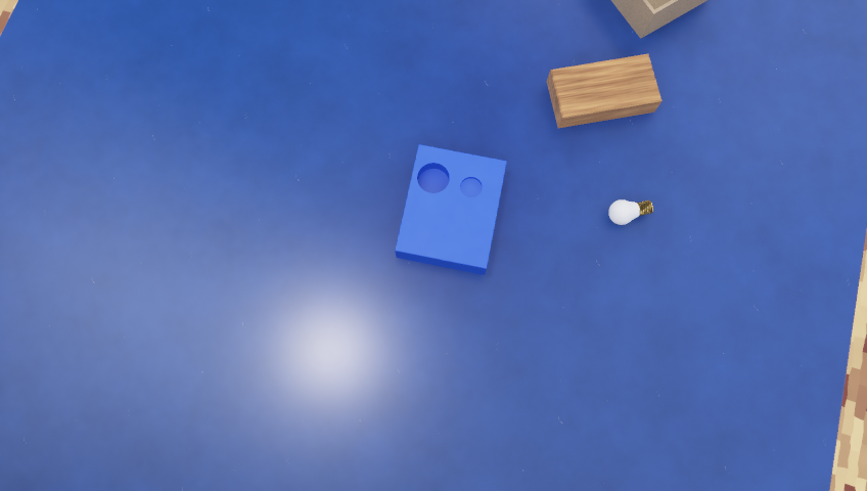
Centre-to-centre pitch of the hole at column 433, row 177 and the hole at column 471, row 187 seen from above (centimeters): 4 cm
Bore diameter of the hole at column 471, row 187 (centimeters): 2 cm
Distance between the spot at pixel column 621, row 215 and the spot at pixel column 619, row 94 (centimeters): 12 cm
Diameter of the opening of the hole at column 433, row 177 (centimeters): 3 cm
